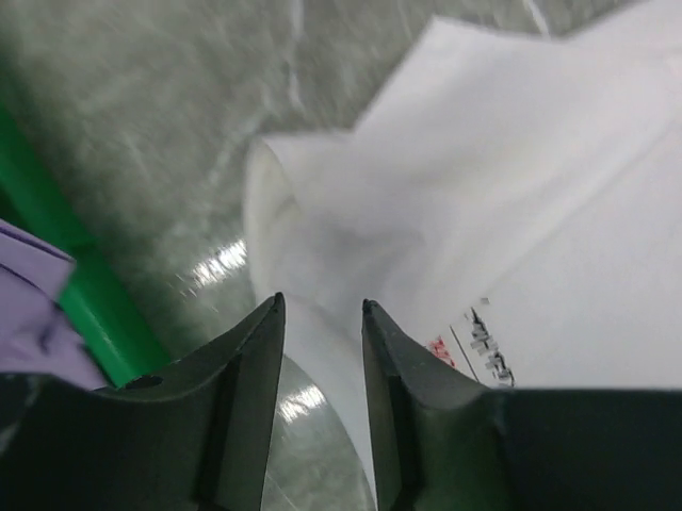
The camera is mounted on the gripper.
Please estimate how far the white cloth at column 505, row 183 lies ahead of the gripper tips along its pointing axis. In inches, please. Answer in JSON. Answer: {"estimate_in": 4.3}
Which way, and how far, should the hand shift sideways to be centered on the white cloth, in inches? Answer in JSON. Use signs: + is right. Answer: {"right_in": 4.0}
